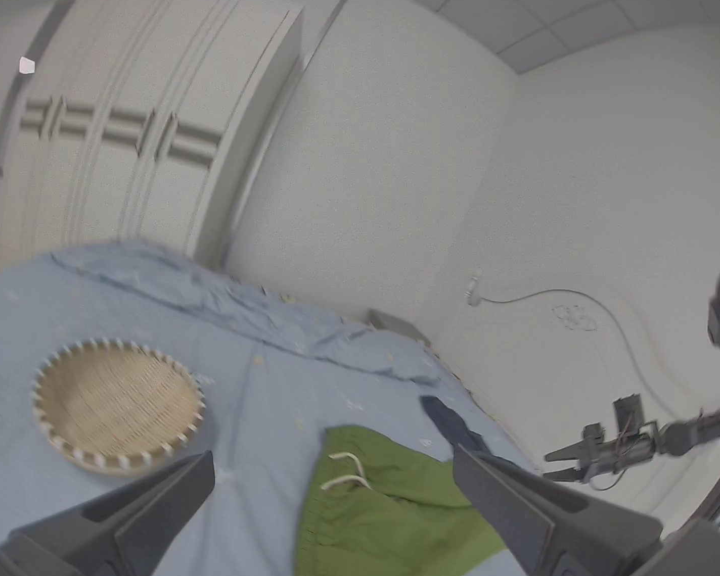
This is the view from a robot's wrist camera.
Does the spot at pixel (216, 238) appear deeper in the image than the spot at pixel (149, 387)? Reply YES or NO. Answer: YES
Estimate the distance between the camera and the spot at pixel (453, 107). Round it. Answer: Roughly 1.81 meters
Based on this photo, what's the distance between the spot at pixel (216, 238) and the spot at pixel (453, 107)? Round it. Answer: Roughly 1.97 meters
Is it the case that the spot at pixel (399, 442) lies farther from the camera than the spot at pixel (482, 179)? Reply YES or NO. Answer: NO
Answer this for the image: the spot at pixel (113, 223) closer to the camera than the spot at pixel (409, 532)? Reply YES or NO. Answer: NO
